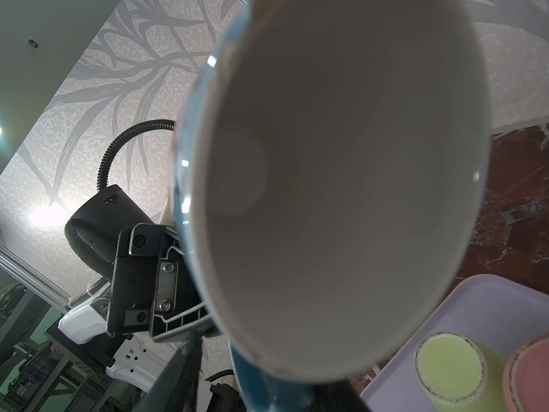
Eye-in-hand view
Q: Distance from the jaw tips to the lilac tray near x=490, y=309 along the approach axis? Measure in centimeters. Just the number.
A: 14.3
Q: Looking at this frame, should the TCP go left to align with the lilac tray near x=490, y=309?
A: Nope
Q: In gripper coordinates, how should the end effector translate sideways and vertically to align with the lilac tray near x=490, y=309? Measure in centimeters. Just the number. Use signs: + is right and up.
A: (31.1, -15.2)
